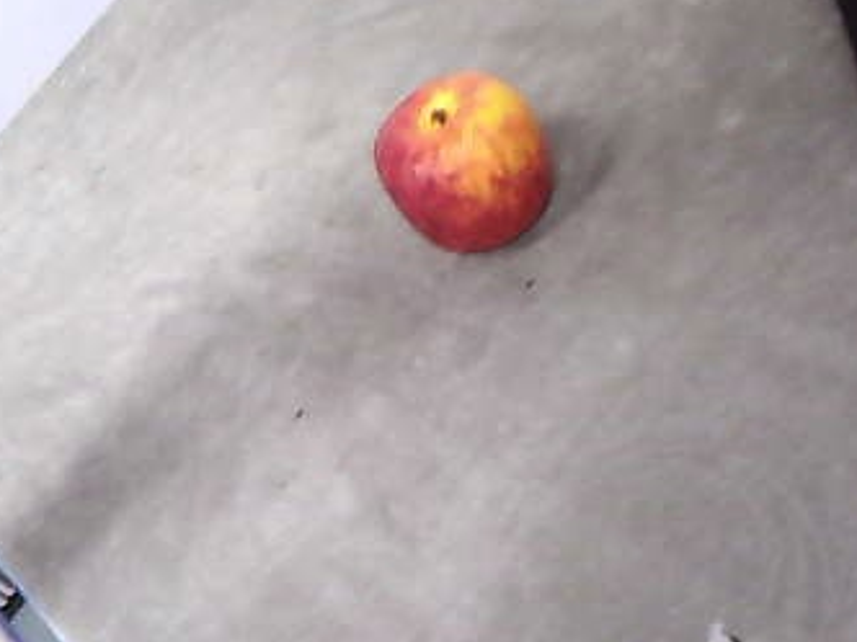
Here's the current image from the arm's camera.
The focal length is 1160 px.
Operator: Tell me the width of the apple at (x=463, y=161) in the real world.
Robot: approximately 6.7 centimeters
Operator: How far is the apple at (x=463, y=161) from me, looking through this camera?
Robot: approximately 47.9 centimeters
